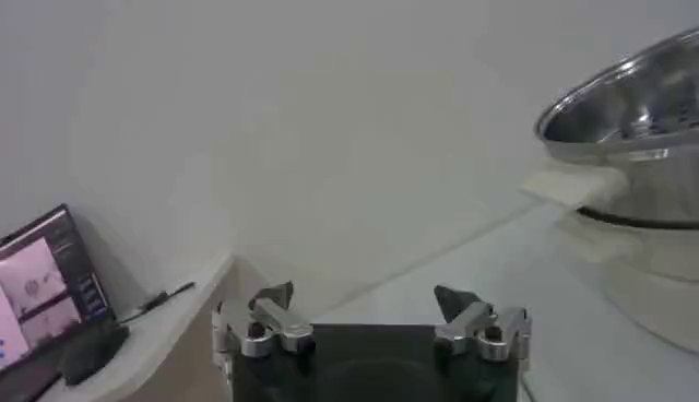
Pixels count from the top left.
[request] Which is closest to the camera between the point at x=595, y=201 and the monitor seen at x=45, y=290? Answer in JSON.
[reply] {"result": "point at x=595, y=201"}
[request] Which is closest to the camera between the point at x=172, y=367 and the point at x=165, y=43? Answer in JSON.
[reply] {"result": "point at x=172, y=367"}
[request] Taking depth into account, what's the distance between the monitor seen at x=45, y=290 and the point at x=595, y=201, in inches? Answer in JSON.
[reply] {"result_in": 35.7}
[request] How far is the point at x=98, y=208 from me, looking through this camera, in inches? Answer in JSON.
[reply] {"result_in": 27.7}
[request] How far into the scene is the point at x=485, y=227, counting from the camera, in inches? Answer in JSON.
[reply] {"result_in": 27.5}
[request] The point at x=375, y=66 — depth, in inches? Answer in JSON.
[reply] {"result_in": 24.4}
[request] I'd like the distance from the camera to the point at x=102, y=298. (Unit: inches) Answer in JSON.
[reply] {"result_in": 26.8}
